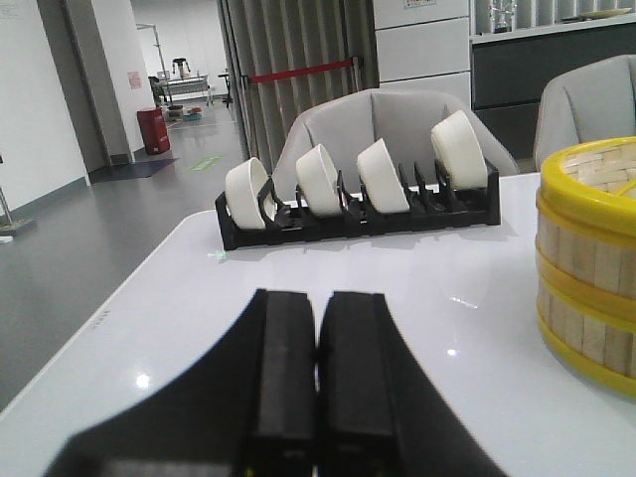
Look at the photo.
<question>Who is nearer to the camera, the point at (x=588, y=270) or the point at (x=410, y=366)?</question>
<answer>point at (x=410, y=366)</answer>
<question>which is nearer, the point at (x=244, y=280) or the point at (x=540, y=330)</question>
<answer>point at (x=540, y=330)</answer>
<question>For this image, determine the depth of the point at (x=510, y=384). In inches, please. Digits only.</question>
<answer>15</answer>
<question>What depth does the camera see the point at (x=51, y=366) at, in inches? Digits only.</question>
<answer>20</answer>
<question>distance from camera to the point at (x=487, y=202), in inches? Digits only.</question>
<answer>27</answer>
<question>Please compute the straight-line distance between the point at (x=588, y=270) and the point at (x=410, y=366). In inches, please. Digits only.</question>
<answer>13</answer>
